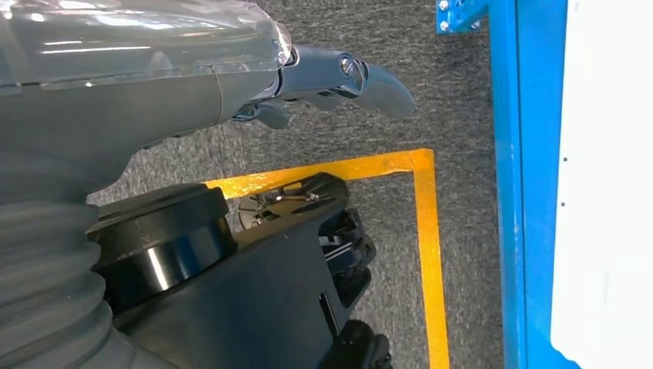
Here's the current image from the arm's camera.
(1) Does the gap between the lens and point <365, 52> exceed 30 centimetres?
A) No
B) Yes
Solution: B) Yes
